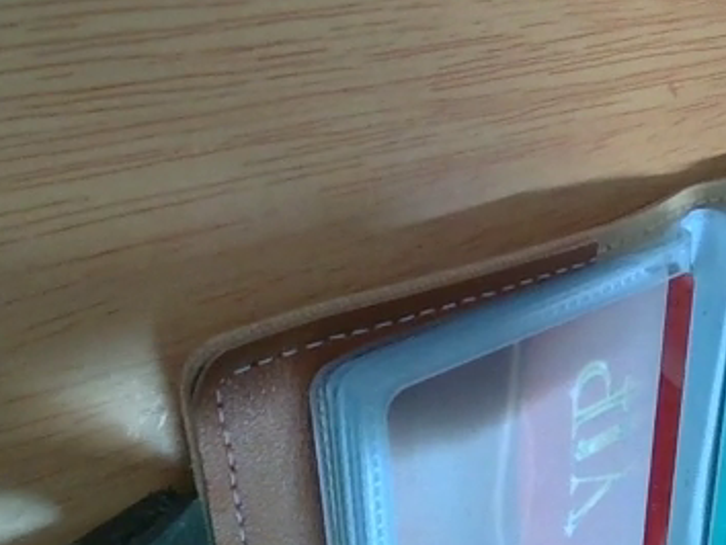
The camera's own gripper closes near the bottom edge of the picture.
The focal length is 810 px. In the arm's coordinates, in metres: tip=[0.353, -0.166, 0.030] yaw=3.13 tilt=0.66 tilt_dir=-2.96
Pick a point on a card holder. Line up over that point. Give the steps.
Card holder: pixel (249, 384)
Going straight down, the gripper lands at: (432, 496)
Gap right in the picture ≈ -0.019 m
Gap up in the picture ≈ 0.019 m
Picture right, in the arm's axes = (cos(yaw), sin(yaw)) = (cos(3.13), sin(3.13)) = (-1.000, 0.012)
Picture up, in the arm's axes = (-sin(yaw), cos(yaw)) = (-0.012, -1.000)
Move = gap right · picture right + gap up · picture up = -0.019 · (-1.000, 0.012) + 0.019 · (-0.012, -1.000) = (0.019, -0.019) m
New position = tip + move = (0.353, -0.166) + (0.019, -0.019) = (0.372, -0.185) m
Distance to move = √(0.019² + (-0.019)²) = 0.027 m
Lined up before the move (within 0.02 m)? 0.027 ≥ 0.02, so no
